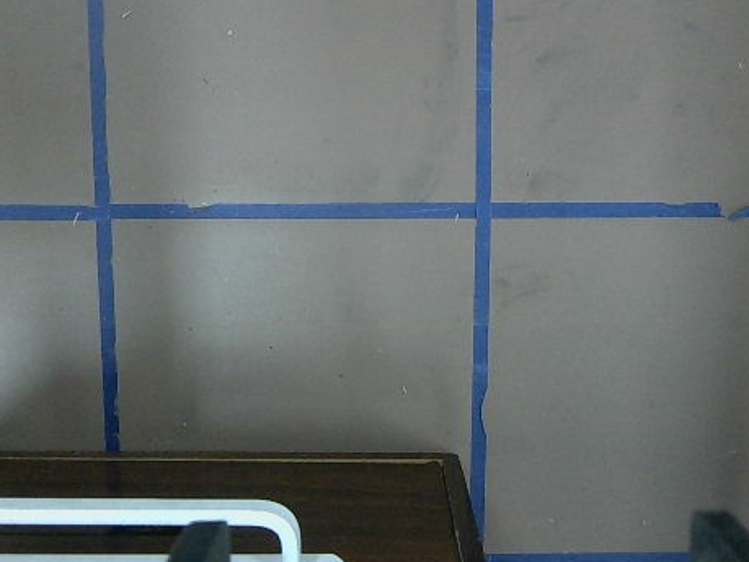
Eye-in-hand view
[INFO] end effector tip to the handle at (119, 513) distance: 246 mm
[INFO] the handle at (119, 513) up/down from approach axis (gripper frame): down by 79 mm
